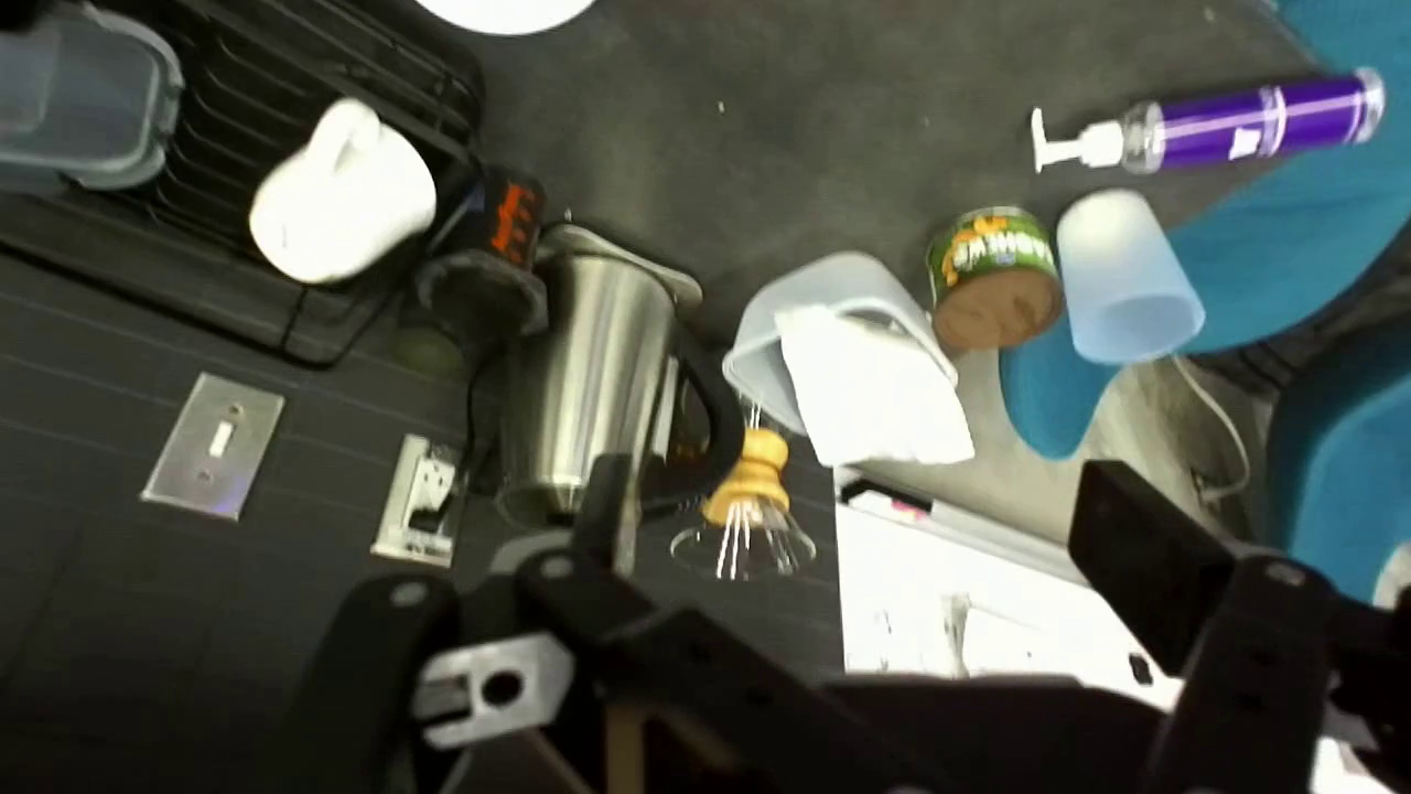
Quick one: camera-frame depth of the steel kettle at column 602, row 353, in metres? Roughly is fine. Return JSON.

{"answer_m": 0.71}

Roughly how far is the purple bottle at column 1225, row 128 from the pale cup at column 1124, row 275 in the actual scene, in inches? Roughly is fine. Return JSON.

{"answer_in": 5}

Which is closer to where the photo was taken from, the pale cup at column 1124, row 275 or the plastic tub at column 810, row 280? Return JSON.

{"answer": "pale cup"}

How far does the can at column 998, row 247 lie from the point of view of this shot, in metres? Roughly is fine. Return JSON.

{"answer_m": 0.66}

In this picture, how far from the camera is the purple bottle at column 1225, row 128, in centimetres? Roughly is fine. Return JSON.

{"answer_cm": 57}

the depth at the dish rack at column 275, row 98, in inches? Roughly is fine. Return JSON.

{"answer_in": 22}

